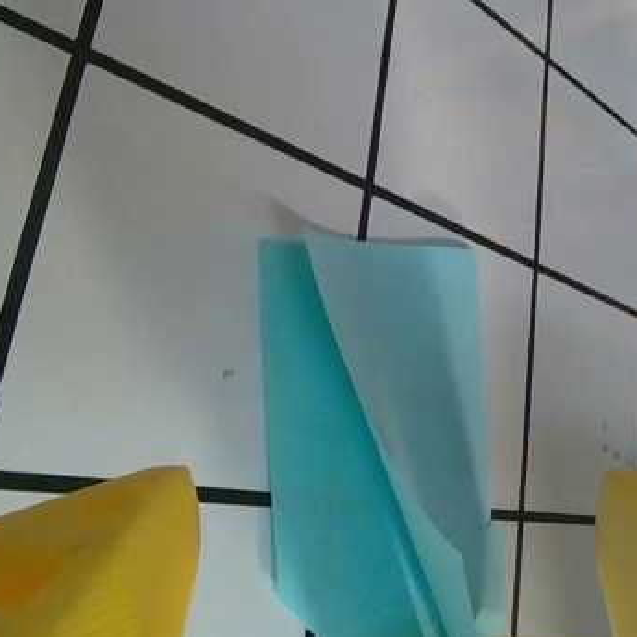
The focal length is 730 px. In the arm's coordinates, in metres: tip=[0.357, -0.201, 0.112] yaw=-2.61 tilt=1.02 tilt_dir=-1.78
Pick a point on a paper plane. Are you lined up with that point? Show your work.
Paper plane: at (370, 418)
Where the gripper would land if it went straight down: (57, 460)
Gap right in the picture: about 0.096 m
Gap up in the picture: about 0.008 m
Picture right, in the arm's axes = (cos(yaw), sin(yaw)) = (cos(-2.61), sin(-2.61)) = (-0.862, -0.507)
Picture up, in the arm's axes = (-sin(yaw), cos(yaw)) = (0.507, -0.862)
Move = gap right * picture right + gap up * picture up = 0.096 * (-0.862, -0.507) + 0.008 * (0.507, -0.862) = (-0.079, -0.056) m
New position = tip + move = (0.357, -0.201) + (-0.079, -0.056) = (0.278, -0.257) m
Length of the move = sqrt((-0.079)^2 + (-0.056)^2) = 0.097 m
Lined up (within 0.02 m)? 0.097 >= 0.02, so no
